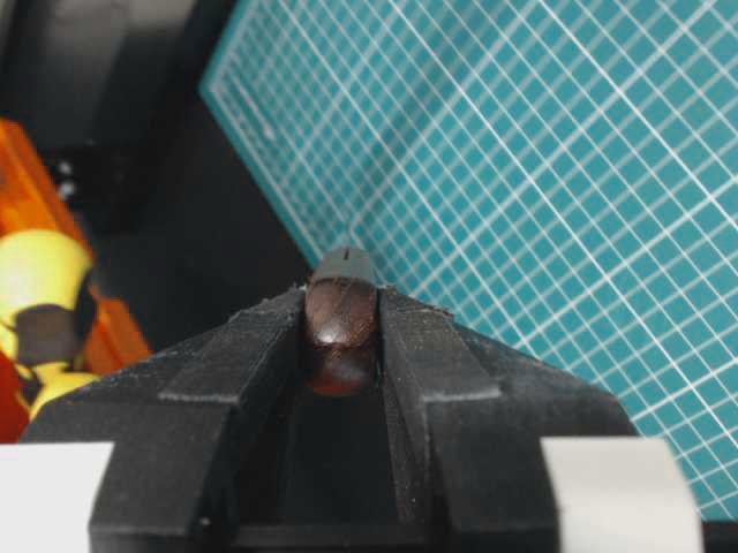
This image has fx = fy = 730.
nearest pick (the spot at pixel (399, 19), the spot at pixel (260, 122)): The spot at pixel (399, 19).
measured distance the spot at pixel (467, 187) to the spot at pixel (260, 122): 14.5 centimetres.
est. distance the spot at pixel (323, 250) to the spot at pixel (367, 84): 9.4 centimetres.
